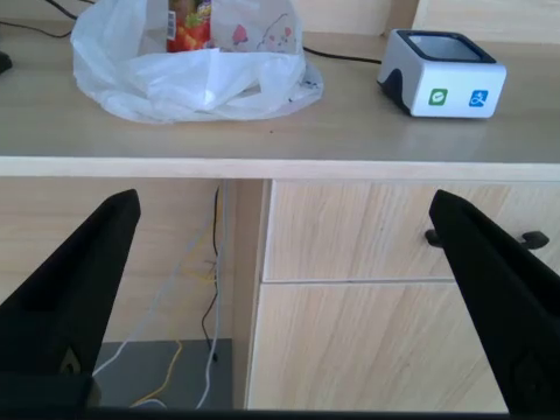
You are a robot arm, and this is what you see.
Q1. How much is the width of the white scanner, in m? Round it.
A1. Around 0.13 m

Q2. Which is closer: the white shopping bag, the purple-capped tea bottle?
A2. The white shopping bag

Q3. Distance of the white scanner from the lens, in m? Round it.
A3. Around 0.38 m

